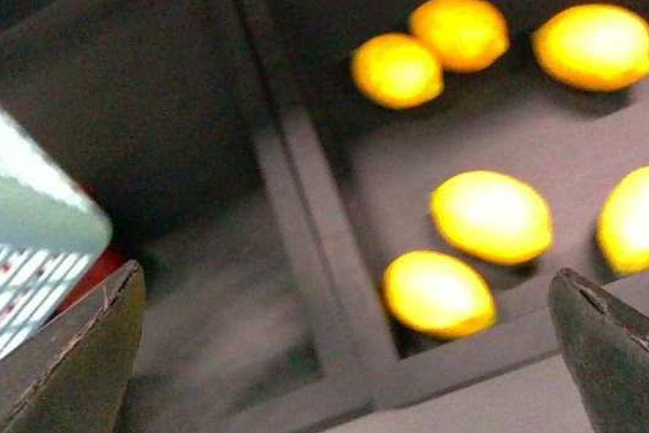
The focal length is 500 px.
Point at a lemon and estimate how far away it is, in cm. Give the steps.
Pixel: (434, 293)
Opposite edges: (384, 278), (496, 312)
Apparent size = √((496 − 384)² + (312 − 278)²) = 117 px
Actual size ≈ 7.6 cm
Depth = focal length × actual size ÷ apparent size = 500 × 7.6 ÷ 117 = 32.5 cm
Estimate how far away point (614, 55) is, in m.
0.37
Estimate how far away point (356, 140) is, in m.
0.45
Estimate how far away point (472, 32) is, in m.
0.41
